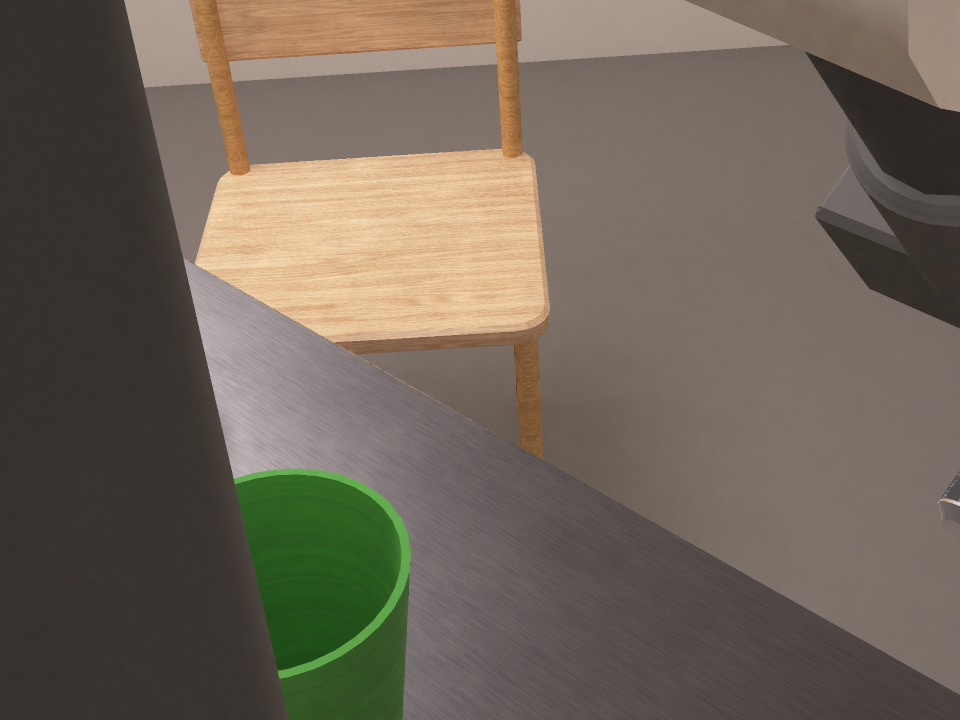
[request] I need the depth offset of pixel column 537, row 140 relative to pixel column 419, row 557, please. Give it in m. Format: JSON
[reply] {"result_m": 2.17}
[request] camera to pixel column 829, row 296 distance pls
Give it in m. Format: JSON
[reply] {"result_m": 2.22}
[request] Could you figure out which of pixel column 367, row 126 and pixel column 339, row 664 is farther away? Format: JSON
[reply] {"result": "pixel column 367, row 126"}
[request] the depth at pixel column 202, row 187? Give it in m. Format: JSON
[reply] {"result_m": 2.65}
